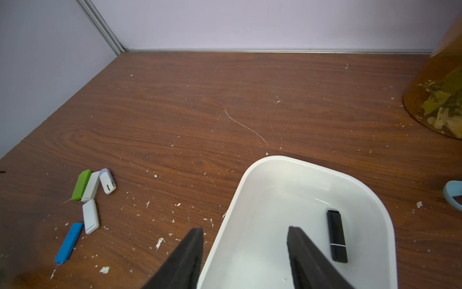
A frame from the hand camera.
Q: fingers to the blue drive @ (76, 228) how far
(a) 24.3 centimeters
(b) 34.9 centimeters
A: b
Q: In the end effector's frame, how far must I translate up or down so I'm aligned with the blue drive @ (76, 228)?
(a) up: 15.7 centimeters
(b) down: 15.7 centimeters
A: b
